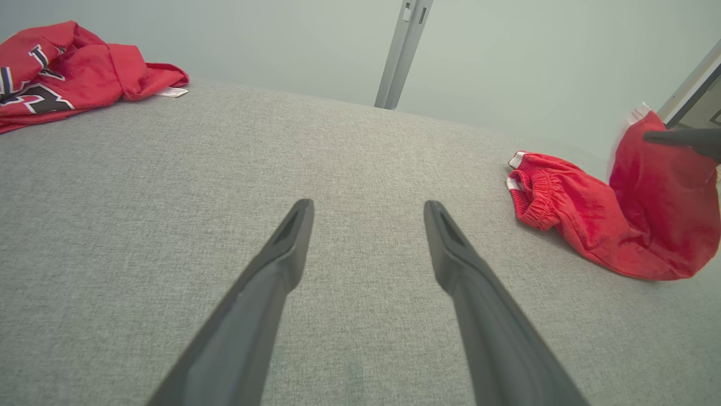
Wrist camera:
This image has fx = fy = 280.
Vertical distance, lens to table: 7.3 inches.
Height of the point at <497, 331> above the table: 5.1 inches.
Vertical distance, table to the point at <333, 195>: 0.0 inches.
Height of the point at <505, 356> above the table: 5.2 inches.
